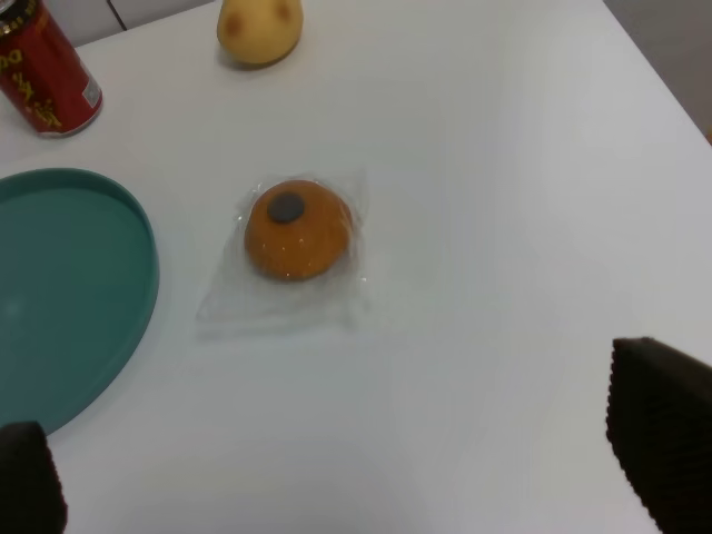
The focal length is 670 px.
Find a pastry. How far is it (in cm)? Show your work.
Location: (297, 234)
Opposite edges: (250, 218), (349, 243)
Apparent size = sqrt((349 - 250)**2 + (243 - 218)**2) = 102 px
Real size ~ 6.5 cm
Depth = focal length * real size / apparent size = 670 * 6.5 / 102 = 42.7 cm
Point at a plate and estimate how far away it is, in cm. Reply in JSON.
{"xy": [78, 245], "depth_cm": 48.0}
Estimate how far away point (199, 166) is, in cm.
51.5
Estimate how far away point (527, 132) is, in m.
0.477
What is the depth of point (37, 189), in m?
0.514
